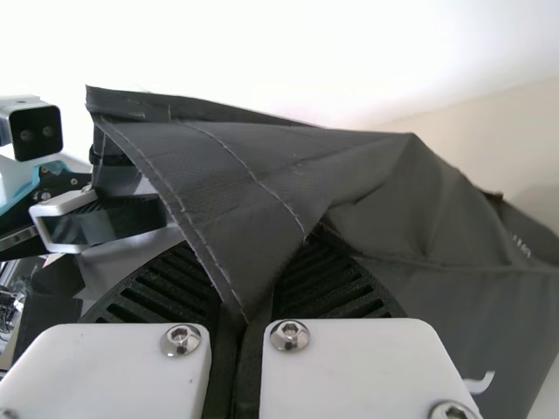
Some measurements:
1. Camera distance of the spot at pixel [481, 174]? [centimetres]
Maybe 42.9 cm.
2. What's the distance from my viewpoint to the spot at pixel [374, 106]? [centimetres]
I'd say 56.5 cm.
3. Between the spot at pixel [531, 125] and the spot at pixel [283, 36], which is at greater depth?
The spot at pixel [283, 36] is more distant.
